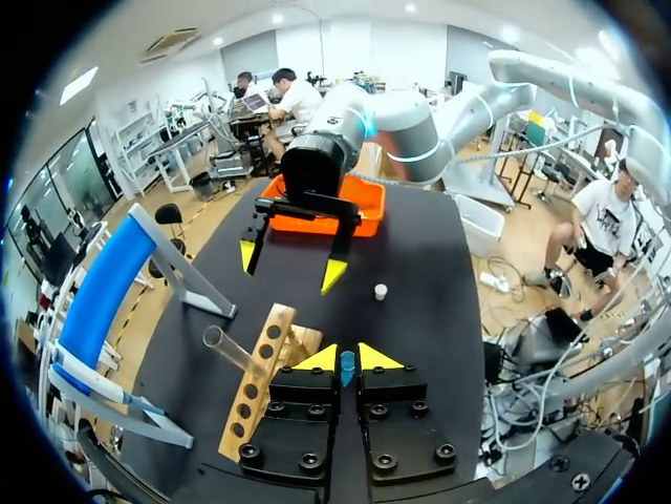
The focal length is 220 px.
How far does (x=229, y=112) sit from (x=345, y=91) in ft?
9.48

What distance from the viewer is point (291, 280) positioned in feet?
1.48

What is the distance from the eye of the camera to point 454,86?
10.290 ft

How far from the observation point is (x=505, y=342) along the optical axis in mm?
897

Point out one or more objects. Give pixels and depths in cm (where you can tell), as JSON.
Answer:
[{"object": "clear test tube", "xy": [236, 352]}, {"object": "rack", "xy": [257, 387], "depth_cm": 23.8}]

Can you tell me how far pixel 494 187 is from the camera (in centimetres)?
192.8

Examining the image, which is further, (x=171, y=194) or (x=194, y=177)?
(x=171, y=194)

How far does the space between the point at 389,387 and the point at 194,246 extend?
211.7cm

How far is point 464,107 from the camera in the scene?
29.4cm

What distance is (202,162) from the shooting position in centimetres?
304.8

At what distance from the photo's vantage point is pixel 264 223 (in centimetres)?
25.1

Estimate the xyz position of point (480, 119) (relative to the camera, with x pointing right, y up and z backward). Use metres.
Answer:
(0.257, 0.275, -0.302)

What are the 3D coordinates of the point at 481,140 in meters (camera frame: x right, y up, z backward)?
(2.676, 2.426, -3.315)

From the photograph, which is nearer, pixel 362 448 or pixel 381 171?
pixel 362 448

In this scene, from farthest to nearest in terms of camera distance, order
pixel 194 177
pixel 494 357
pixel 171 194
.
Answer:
pixel 171 194
pixel 194 177
pixel 494 357

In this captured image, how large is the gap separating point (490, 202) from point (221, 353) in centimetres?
248.5

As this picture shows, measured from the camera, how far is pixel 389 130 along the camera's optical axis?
0.29 metres

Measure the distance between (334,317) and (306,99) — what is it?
2.14m
